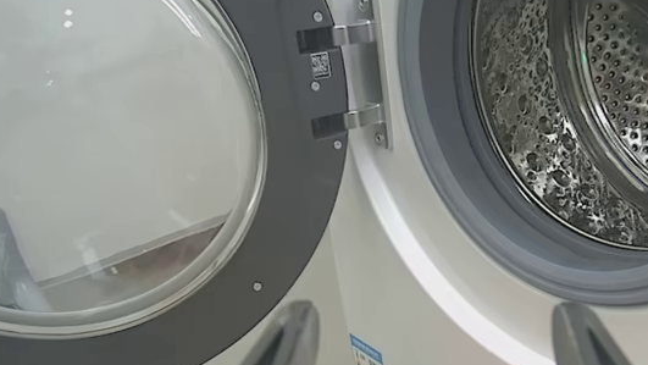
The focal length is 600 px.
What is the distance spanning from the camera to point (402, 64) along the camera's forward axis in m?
0.522

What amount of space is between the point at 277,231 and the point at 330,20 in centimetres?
18.2

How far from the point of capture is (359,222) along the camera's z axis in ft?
2.004

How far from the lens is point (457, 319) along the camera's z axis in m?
0.534

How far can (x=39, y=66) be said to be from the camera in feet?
1.328

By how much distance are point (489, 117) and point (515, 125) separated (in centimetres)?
9.9

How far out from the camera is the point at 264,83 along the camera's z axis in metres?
0.499

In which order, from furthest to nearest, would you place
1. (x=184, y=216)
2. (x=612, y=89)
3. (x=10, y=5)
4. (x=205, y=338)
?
(x=612, y=89)
(x=205, y=338)
(x=184, y=216)
(x=10, y=5)

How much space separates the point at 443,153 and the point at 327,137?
10.2cm

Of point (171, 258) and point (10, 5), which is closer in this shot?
point (10, 5)

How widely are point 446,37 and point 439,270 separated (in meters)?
0.210

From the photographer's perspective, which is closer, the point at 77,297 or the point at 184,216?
the point at 77,297

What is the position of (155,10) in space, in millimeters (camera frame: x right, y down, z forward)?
(-106, -109, 425)

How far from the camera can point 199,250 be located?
0.499 meters

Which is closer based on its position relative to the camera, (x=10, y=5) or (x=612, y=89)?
(x=10, y=5)

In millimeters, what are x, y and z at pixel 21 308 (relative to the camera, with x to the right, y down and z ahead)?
(-194, 83, 409)

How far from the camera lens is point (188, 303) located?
511 millimetres

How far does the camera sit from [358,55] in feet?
1.799

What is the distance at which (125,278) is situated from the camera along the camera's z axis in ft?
1.450

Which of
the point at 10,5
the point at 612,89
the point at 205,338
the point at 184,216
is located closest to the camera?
the point at 10,5

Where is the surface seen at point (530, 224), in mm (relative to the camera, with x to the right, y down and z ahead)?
(185, 37, 520)

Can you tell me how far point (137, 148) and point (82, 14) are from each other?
0.089m

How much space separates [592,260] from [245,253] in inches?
11.25
